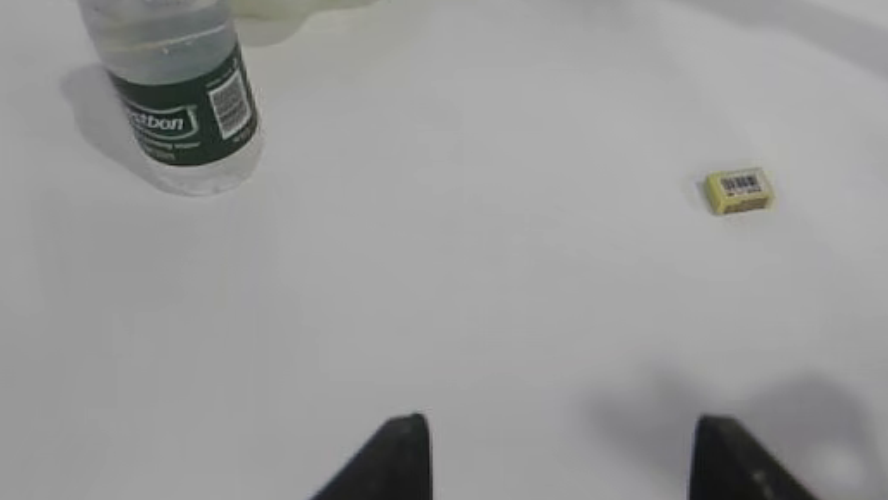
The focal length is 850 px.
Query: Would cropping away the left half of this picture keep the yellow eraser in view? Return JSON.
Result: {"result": "yes"}
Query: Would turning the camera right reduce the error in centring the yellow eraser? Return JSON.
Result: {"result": "yes"}
